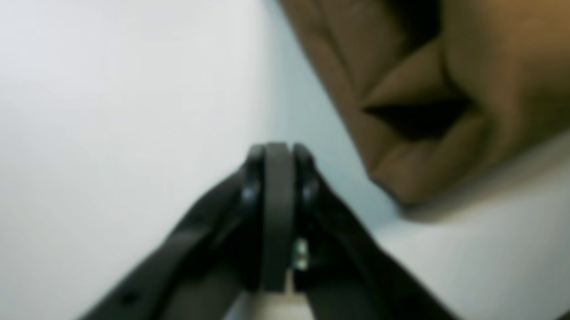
<question>Taking depth into account, what's the distance between point (0, 94) and point (187, 149)?
1) 5.9 cm
2) 12.9 cm
3) 2.7 cm
4) 1.2 cm</question>
<answer>1) 5.9 cm</answer>
<question>Based on this photo, what's the distance between point (121, 117) and point (256, 13)?
1) 9.2 cm
2) 5.9 cm</question>
<answer>2) 5.9 cm</answer>
<question>What distance separates point (256, 13) from the camera?
1) 12.9 cm
2) 7.4 cm
3) 22.4 cm
4) 4.2 cm</question>
<answer>1) 12.9 cm</answer>
